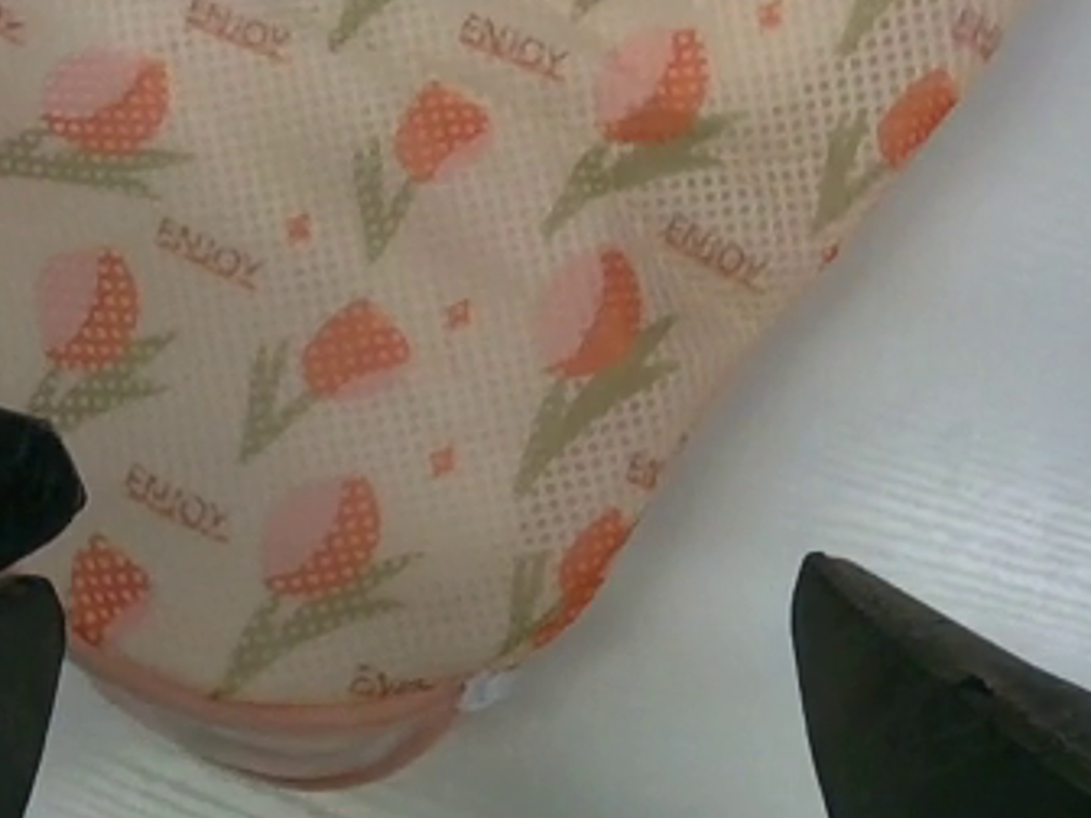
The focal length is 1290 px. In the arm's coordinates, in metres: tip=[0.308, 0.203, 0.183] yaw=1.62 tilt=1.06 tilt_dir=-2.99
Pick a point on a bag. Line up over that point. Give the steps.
Bag: pixel (462, 163)
Where the gripper would land: (547, 619)
Offset right in the picture ≈ -0.014 m
Offset up in the picture ≈ 0.093 m
Picture right, in the arm's axes = (cos(yaw), sin(yaw)) = (cos(1.62), sin(1.62)) = (-0.049, 0.999)
Picture up, in the arm's axes = (-sin(yaw), cos(yaw)) = (-0.999, -0.049)
Move = offset right × picture right + offset up × picture up = -0.014 × (-0.049, 0.999) + 0.093 × (-0.999, -0.049) = (-0.092, -0.019) m
Goal = tip + move = (0.308, 0.203) + (-0.092, -0.019) = (0.216, 0.184) m
Distance to move = √((-0.092)² + (-0.019)²) = 0.094 m
Lined up before the move (within 0.02 m)? 0.094 ≥ 0.02, so no
